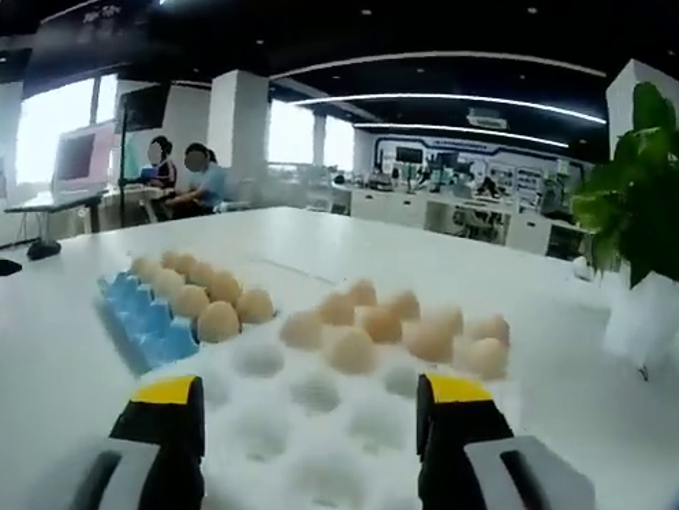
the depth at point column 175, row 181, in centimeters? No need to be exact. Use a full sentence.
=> The camera sees point column 175, row 181 at a depth of 235 cm.
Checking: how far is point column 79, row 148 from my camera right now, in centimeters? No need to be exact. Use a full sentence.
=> Along the camera's viewing axis, point column 79, row 148 is 64 cm out.
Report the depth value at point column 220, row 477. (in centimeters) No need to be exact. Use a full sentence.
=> The image puts point column 220, row 477 at a depth of 11 cm.
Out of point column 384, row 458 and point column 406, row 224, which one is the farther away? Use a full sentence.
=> Depth comparison of point column 384, row 458 and point column 406, row 224: the farther is point column 406, row 224.
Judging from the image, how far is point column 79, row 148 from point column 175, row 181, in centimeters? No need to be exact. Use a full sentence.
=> The 3D distance between point column 79, row 148 and point column 175, row 181 comes to 187 cm.
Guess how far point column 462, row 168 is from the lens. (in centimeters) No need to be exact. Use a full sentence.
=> From the lens, point column 462, row 168 is about 519 cm away.
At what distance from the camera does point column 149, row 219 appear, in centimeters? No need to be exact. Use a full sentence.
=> The scene depth at point column 149, row 219 is 201 cm.
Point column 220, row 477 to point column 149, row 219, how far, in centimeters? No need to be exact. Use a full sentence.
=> The estimated distance from point column 149, row 219 to point column 220, row 477 is 246 cm.
